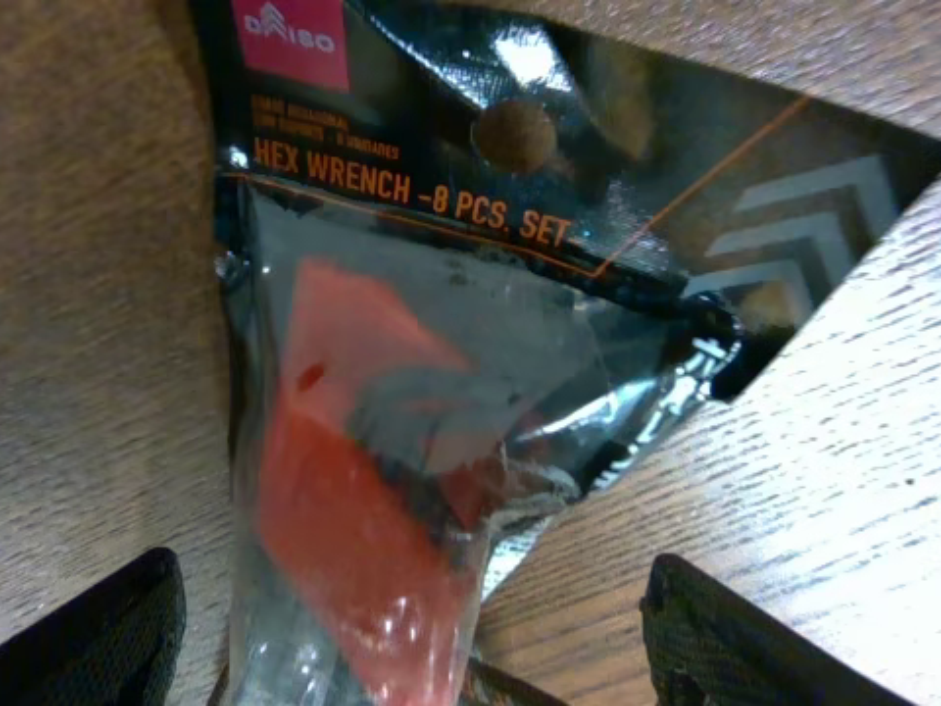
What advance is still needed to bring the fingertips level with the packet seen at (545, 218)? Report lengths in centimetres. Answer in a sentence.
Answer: In the gripper's forward direction, the gap from the tips to the packet seen at (545, 218) measures 2.1 centimetres.
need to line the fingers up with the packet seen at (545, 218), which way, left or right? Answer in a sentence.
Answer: With respect to the fingers, the packet seen at (545, 218) is located on the right.
